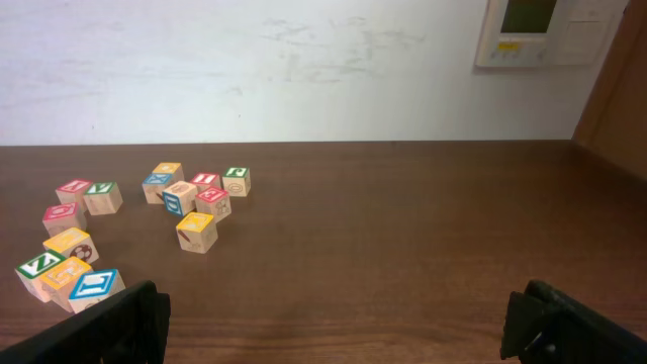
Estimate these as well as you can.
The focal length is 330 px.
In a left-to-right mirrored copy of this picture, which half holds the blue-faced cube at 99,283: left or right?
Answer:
Right
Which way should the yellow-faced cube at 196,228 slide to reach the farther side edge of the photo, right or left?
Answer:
Right
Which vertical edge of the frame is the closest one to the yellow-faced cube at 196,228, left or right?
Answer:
Left
